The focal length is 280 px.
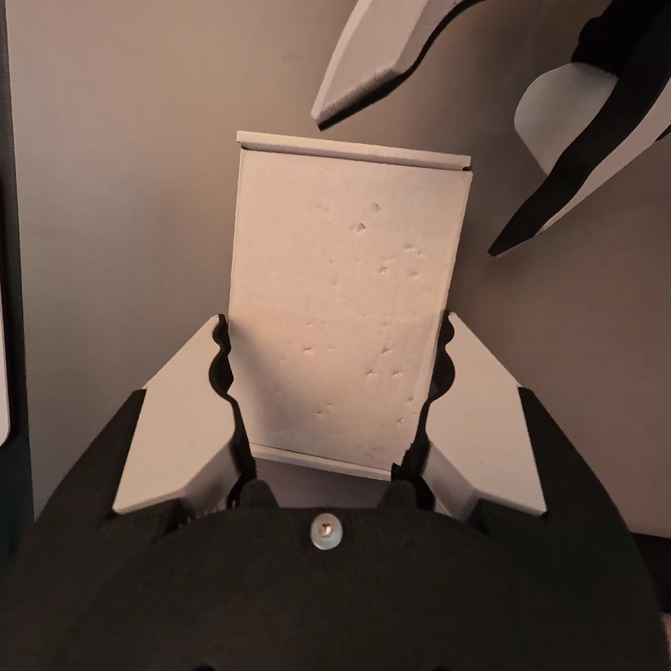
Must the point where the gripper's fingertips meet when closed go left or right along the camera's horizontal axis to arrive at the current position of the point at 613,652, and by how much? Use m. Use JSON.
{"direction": "right", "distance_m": 0.041}

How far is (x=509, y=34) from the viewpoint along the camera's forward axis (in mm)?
159

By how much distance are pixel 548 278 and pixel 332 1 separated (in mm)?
208

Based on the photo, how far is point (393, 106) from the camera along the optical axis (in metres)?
0.168

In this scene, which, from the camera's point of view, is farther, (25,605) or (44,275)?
(44,275)

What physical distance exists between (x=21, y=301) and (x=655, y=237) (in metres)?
0.423

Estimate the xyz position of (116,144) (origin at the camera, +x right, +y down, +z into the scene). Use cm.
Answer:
(-14.1, -12.4, 18.2)

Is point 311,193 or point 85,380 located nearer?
point 311,193

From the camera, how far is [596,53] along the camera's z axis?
0.111 metres

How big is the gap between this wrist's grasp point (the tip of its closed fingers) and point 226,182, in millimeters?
113

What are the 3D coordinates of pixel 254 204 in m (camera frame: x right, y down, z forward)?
(-0.038, -0.062, 0.133)

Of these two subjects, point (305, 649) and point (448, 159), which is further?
point (448, 159)

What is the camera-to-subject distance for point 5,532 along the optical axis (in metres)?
0.237

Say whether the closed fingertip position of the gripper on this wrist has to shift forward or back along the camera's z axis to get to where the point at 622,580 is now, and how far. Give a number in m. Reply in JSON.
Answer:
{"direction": "back", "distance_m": 0.106}

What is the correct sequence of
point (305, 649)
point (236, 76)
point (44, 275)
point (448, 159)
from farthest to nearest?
point (44, 275) > point (236, 76) > point (448, 159) > point (305, 649)

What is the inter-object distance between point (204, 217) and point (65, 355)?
0.485 feet

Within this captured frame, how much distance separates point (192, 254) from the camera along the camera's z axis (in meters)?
0.190

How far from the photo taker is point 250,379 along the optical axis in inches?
5.69

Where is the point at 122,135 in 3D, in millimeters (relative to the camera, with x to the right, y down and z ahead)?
(-137, -128, 181)

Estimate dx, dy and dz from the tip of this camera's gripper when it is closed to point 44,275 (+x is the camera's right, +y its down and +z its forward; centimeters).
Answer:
(-20.5, -2.8, 4.6)

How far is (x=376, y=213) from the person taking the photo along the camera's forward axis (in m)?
0.128

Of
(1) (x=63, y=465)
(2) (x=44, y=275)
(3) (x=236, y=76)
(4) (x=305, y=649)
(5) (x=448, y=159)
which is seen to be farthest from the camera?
(1) (x=63, y=465)

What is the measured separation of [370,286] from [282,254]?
4.5 cm

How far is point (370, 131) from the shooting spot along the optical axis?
0.563ft

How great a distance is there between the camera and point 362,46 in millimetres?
70

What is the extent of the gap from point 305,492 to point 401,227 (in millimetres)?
196

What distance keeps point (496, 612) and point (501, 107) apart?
226 mm
